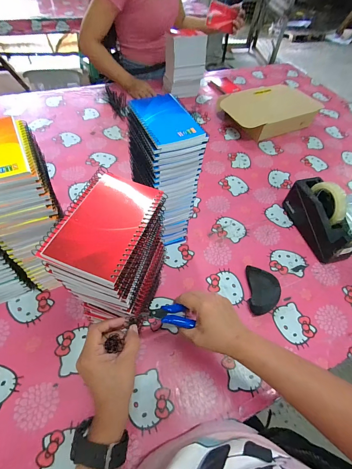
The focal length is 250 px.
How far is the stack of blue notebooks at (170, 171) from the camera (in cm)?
51.8
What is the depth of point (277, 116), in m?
0.87
